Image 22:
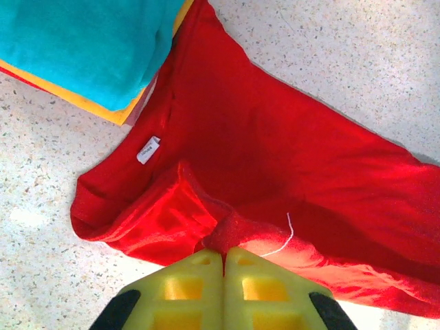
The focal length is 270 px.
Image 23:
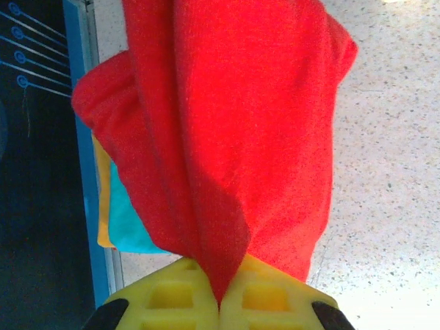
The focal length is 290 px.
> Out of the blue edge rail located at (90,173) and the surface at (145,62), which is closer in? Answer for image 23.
The surface at (145,62)
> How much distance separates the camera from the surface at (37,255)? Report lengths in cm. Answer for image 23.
38.7 cm
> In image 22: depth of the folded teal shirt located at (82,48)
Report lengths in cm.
17.3 cm
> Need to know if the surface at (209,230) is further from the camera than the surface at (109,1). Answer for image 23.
No
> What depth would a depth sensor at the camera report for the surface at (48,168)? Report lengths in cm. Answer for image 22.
24.3 cm
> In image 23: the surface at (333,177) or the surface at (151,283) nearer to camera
The surface at (151,283)
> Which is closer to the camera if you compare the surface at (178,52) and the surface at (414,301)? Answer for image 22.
The surface at (178,52)
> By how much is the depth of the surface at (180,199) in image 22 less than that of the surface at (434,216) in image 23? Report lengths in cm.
7.0 cm
